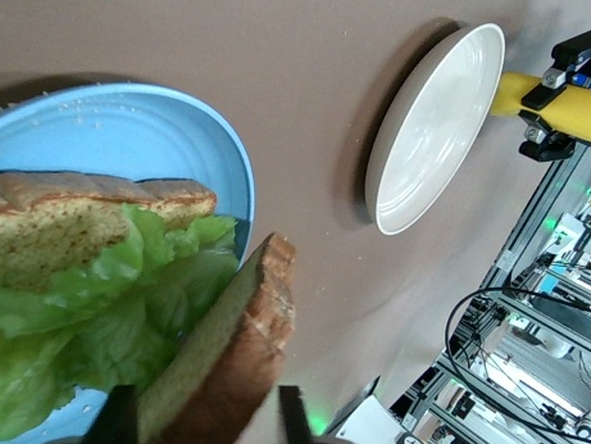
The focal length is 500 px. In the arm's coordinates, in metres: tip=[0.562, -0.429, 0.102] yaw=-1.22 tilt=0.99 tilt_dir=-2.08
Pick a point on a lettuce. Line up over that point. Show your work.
Lettuce: pixel (69, 334)
Spot straight below the gripper: (154, 358)
Offset right in the picture ≈ -0.015 m
Offset up in the picture ≈ -0.005 m (as if seen from straight overhead; perspective puts the point's pixel above the landing spot)
Picture right, in the arm's axes = (cos(yaw), sin(yaw)) = (cos(-1.22), sin(-1.22)) = (0.344, -0.939)
Picture up, in the arm's axes = (-sin(yaw), cos(yaw)) = (0.939, 0.344)
Move = offset right × picture right + offset up × picture up = -0.015 × (0.344, -0.939) + (-0.005) × (0.939, 0.344) = (-0.010, 0.012) m
Goal = tip + move = (0.562, -0.429) + (-0.010, 0.012) = (0.552, -0.417) m
Length of the move = √((-0.010)² + 0.012²) = 0.016 m
Lined up before moving (within 0.02 m)? 0.016 < 0.02, so yes
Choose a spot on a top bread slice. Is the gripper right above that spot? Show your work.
Top bread slice: pixel (216, 353)
Spot straight below the gripper: (154, 358)
Offset right in the picture ≈ 0.003 m
Offset up in the picture ≈ 0.039 m
Picture right, in the arm's axes = (cos(yaw), sin(yaw)) = (cos(-1.22), sin(-1.22)) = (0.344, -0.939)
Picture up, in the arm's axes = (-sin(yaw), cos(yaw)) = (0.939, 0.344)
Move = offset right × picture right + offset up × picture up = 0.003 × (0.344, -0.939) + 0.039 × (0.939, 0.344) = (0.038, 0.011) m
Goal = tip + move = (0.562, -0.429) + (0.038, 0.011) = (0.600, -0.418) m
Length of the move = √(0.038² + 0.011²) = 0.040 m
Lined up (within 0.02 m)? 0.040 ≥ 0.02, so no
